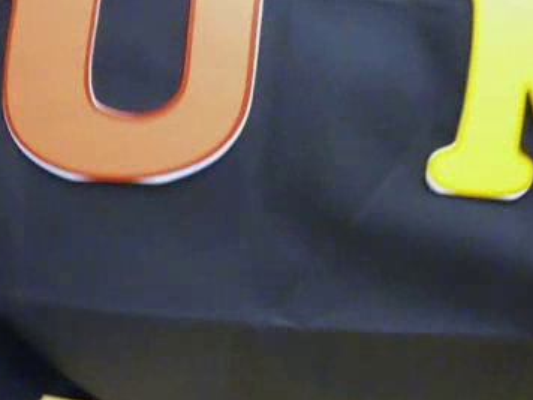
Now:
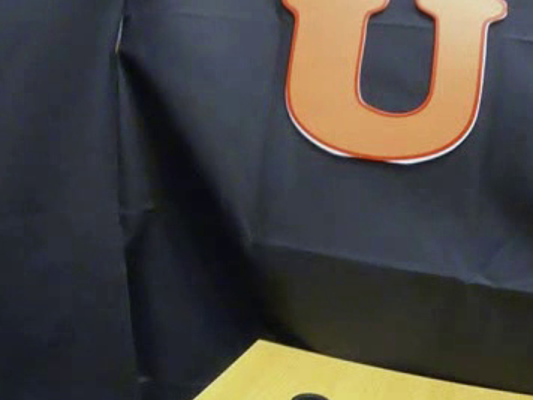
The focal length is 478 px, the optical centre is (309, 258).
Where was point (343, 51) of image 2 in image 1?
[71, 38]
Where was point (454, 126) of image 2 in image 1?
[221, 123]
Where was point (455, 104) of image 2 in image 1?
[221, 92]
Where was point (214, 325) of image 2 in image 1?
out of view
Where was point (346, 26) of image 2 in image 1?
[75, 2]
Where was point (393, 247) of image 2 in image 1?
[158, 294]
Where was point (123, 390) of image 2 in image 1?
out of view
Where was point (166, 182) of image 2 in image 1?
out of view
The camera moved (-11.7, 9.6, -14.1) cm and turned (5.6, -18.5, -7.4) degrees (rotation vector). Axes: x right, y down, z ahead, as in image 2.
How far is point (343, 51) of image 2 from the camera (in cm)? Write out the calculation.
Match in image 1: (71, 38)
Lens distortion: too large to triangulate
Depth by eye ≈ 61.5 cm
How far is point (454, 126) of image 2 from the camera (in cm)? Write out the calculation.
Match in image 1: (221, 123)
Lens distortion: too large to triangulate
Depth by eye ≈ 58.8 cm
